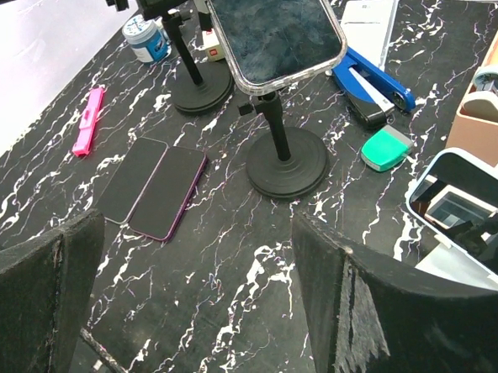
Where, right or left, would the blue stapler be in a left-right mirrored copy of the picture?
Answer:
Left
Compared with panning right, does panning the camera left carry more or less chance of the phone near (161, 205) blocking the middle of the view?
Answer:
More
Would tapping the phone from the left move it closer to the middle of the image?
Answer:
Yes
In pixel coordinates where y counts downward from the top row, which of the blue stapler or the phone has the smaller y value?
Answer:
The blue stapler
